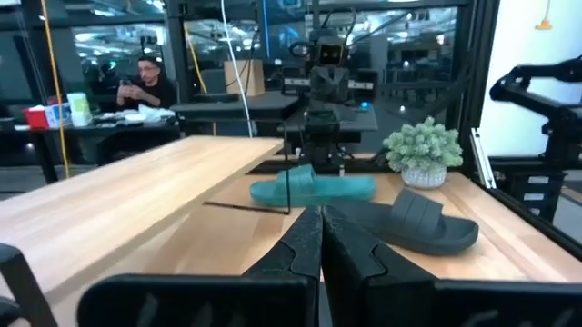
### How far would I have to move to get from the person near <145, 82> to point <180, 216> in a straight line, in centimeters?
approximately 215 centimeters

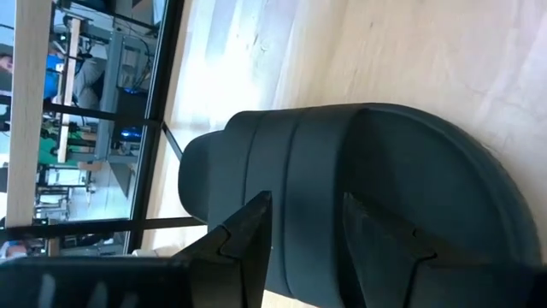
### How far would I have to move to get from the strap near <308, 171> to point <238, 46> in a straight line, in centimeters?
approximately 18 centimeters

